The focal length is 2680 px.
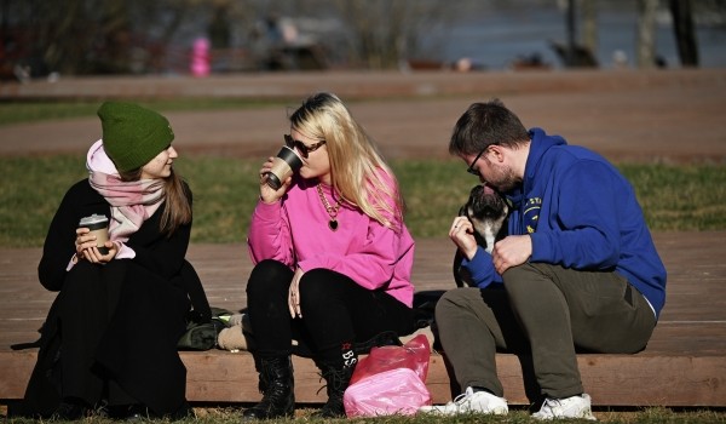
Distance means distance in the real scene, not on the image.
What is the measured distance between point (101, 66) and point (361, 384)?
54.4 meters

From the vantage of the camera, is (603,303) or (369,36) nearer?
(603,303)

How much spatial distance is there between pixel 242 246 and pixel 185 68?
2078 inches

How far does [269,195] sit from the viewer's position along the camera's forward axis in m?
10.8

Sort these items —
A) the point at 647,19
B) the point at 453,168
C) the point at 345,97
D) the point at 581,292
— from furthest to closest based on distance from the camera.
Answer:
1. the point at 647,19
2. the point at 345,97
3. the point at 453,168
4. the point at 581,292

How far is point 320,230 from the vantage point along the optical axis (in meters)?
10.9

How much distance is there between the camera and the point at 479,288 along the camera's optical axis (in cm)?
1037

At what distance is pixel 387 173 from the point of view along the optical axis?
11.0 meters

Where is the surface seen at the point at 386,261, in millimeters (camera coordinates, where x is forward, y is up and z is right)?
(10680, -195, 94)

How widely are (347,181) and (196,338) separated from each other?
36.3 inches

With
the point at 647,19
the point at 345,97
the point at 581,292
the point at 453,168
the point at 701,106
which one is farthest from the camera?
the point at 647,19

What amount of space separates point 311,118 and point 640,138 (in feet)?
44.1

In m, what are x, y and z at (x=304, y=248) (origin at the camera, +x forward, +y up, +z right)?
(10.87, -0.15, -0.24)

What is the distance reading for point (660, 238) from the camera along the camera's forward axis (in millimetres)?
15570

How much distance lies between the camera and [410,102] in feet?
120

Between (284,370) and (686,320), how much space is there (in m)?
1.79

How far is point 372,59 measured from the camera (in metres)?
71.7

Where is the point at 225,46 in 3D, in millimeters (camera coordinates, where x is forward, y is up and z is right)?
(79562, 4901, -4076)

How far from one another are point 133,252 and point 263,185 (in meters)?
0.59

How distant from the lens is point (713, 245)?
48.5 ft

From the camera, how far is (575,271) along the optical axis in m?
9.77

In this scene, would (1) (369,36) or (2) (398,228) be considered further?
(1) (369,36)
